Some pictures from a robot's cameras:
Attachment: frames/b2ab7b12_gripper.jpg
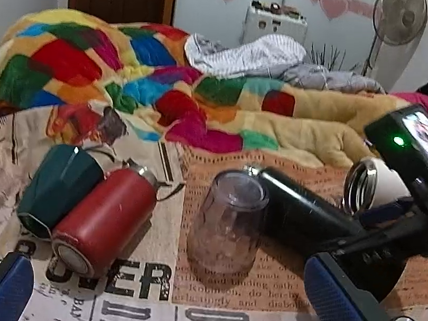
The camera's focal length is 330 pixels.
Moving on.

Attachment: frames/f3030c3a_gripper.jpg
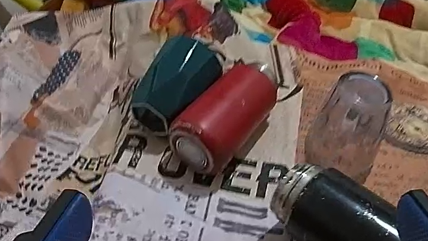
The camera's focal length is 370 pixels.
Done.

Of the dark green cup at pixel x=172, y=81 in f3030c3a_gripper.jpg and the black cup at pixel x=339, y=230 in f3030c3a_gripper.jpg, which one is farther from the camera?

the dark green cup

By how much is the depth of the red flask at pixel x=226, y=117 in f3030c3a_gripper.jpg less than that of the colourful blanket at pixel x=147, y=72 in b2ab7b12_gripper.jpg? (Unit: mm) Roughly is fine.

585 mm

